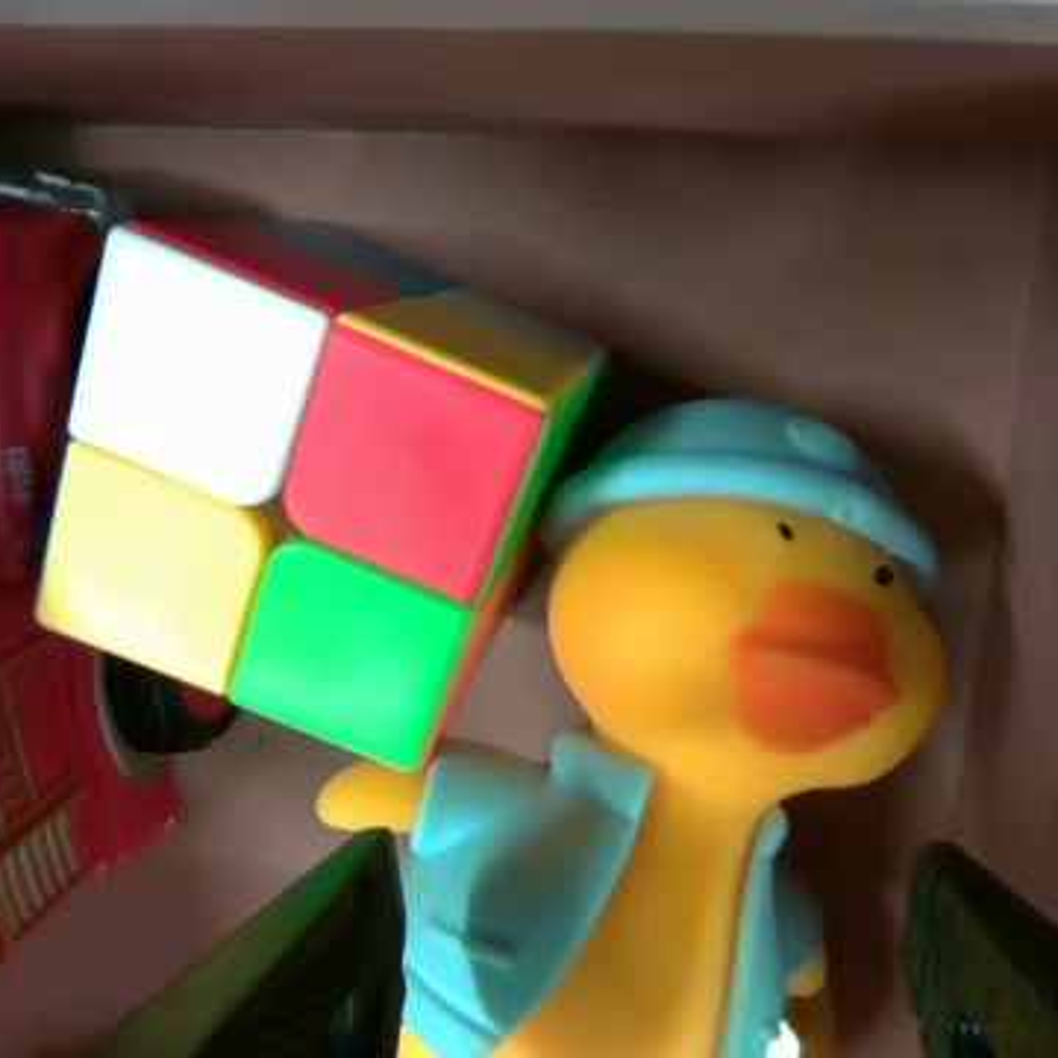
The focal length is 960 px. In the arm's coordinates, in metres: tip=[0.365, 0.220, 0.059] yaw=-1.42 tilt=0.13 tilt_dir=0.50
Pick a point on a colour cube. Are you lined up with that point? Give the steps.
Colour cube: at (324, 415)
Going straight down, the gripper lands at: (694, 607)
Error right in the picture ≈ -0.038 m
Error up in the picture ≈ 0.042 m
Picture right, in the arm's axes = (cos(yaw), sin(yaw)) = (cos(-1.42), sin(-1.42)) = (0.150, -0.989)
Picture up, in the arm's axes = (-sin(yaw), cos(yaw)) = (0.989, 0.150)
Move = error right × picture right + error up × picture up = -0.038 × (0.150, -0.989) + 0.042 × (0.989, 0.150) = (0.036, 0.044) m
Goal = tip + move = (0.365, 0.220) + (0.036, 0.044) = (0.401, 0.264) m
Distance to move = √(0.036² + 0.044²) = 0.057 m
Lined up (within 0.02 m)? 0.057 ≥ 0.02, so no
